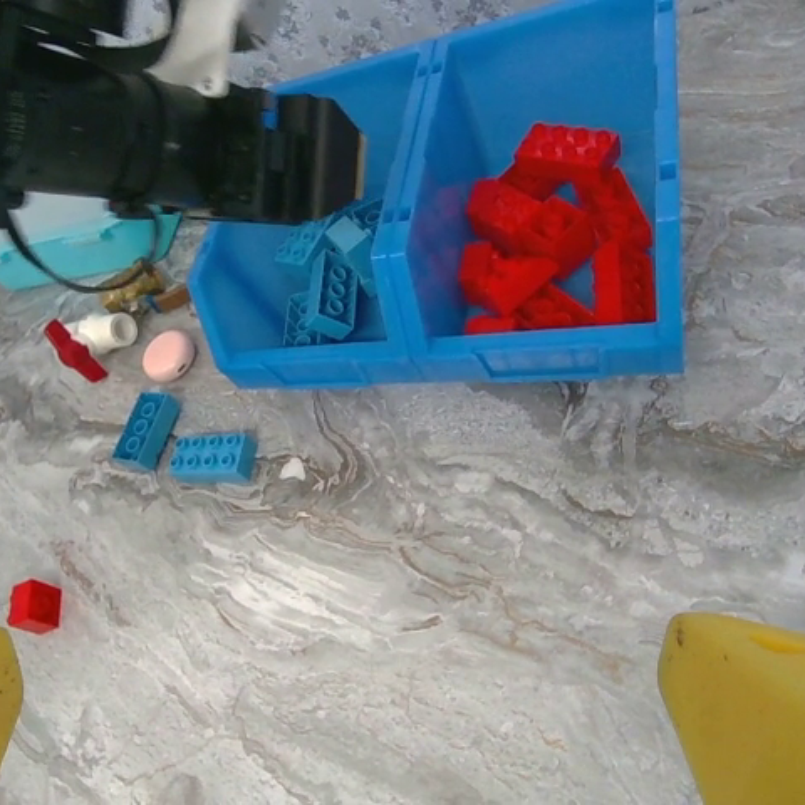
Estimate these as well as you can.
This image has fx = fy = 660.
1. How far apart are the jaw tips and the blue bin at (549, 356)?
31.1 cm.
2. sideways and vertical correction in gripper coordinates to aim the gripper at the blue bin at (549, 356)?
Right 12.3 cm; down 6.3 cm.
